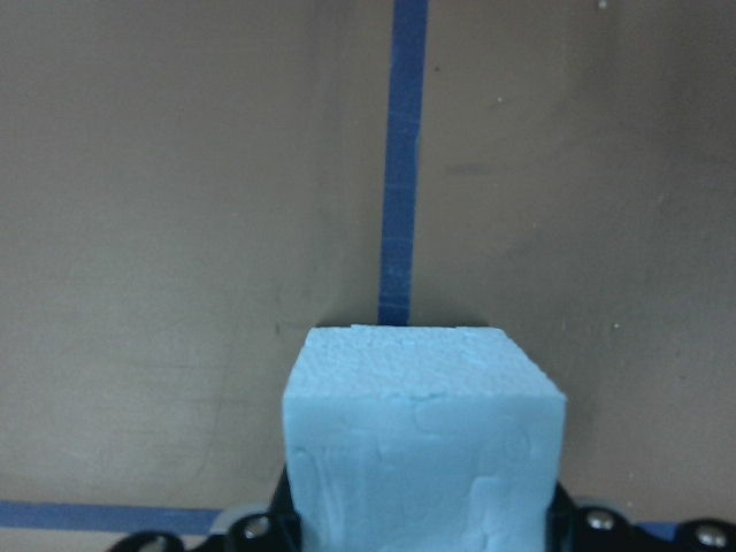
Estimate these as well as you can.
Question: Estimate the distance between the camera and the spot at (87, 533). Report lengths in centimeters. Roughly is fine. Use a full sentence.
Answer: Relative to the camera, the spot at (87, 533) sits at a depth of 18 cm.

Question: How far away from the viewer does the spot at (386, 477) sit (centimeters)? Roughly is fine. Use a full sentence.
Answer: The picture puts the spot at (386, 477) at a depth of 11 cm.

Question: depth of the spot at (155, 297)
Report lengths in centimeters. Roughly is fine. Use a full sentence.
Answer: From where the picture was taken, the spot at (155, 297) is about 17 cm away.

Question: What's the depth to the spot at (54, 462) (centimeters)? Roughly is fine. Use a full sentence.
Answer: The z-distance from the camera to the spot at (54, 462) is 18 cm.

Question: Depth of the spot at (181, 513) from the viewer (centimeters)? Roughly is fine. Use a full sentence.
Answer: The range from the camera to the spot at (181, 513) is 18 cm.

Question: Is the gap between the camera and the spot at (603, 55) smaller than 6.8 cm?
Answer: no

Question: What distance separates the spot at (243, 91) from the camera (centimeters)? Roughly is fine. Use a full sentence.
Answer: The spot at (243, 91) sits 16 cm from the camera.

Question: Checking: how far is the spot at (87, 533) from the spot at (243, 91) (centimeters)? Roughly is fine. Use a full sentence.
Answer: The spot at (243, 91) lies at a distance from the spot at (87, 533) of about 16 cm.

